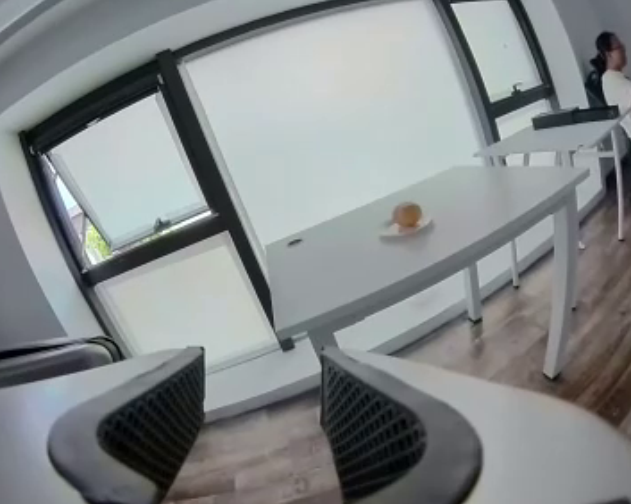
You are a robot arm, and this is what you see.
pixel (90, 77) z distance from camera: 0.786 meters
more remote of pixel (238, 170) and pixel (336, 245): pixel (238, 170)
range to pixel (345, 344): 1.401 meters
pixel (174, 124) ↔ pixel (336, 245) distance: 0.961 meters
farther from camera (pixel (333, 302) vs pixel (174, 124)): pixel (174, 124)
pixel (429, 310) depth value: 1.424 meters
